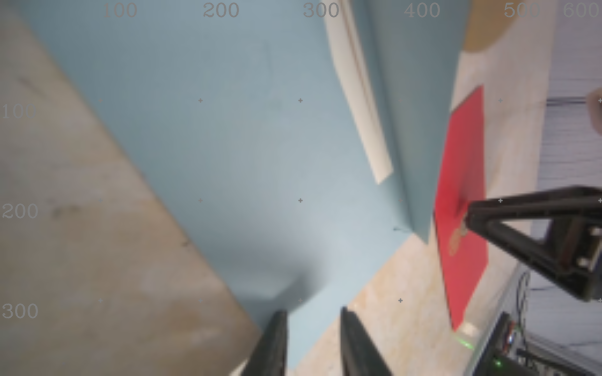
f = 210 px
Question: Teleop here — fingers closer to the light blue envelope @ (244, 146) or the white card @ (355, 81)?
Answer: light blue envelope

